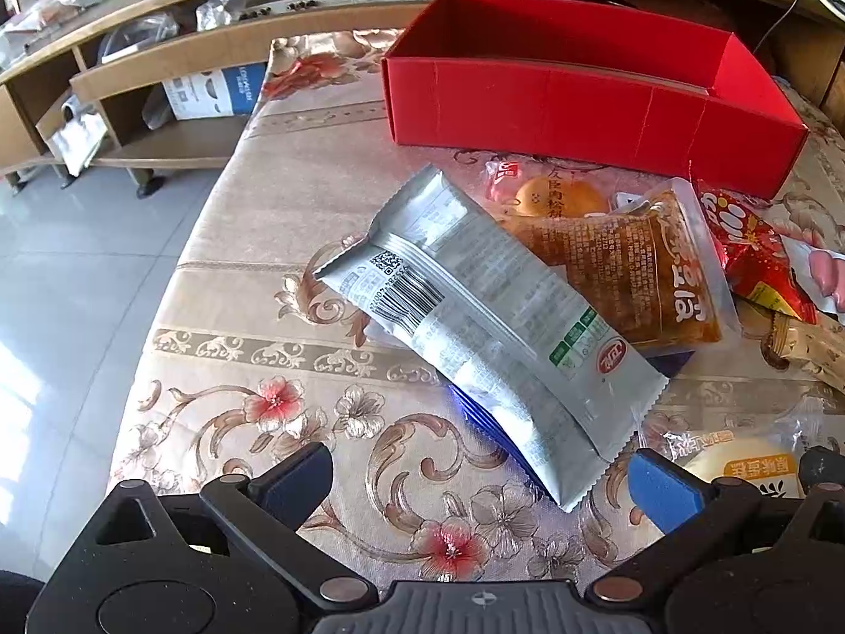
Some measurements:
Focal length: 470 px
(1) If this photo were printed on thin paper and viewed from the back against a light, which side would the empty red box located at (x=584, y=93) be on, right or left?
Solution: left
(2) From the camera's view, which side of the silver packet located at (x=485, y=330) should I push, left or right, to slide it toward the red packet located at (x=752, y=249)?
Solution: left
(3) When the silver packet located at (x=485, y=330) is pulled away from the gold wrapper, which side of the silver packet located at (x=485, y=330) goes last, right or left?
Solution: right
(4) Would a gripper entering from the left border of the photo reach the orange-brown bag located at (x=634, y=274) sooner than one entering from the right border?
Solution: no
